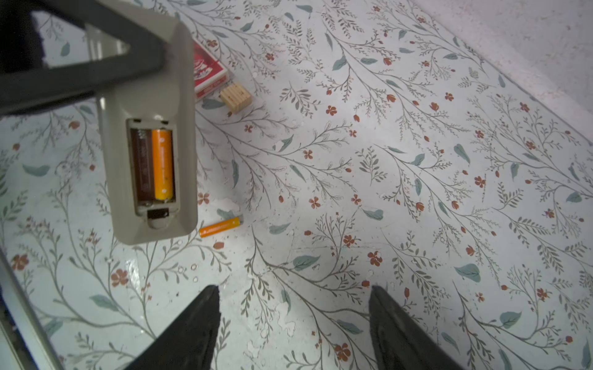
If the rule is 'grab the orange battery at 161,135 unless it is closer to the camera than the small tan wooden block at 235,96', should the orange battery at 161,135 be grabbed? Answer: no
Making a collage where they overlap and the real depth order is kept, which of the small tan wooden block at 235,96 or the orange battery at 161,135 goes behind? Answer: the small tan wooden block
